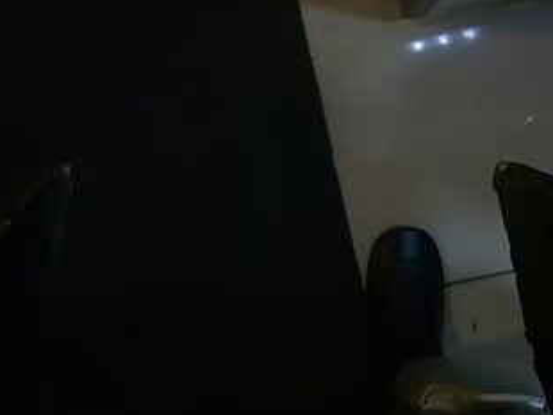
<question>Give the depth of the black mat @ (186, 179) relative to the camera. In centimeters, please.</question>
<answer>Estimated at 64.9 cm.</answer>
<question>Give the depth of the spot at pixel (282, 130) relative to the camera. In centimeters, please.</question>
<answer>Estimated at 64.5 cm.</answer>
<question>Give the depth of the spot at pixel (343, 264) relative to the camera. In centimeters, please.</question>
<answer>Estimated at 64.9 cm.</answer>
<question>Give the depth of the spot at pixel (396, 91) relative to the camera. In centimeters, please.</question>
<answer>Estimated at 64.3 cm.</answer>
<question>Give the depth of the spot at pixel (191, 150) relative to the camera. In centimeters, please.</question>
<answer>Estimated at 64.8 cm.</answer>
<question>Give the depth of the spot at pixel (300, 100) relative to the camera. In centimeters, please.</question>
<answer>Estimated at 64.4 cm.</answer>
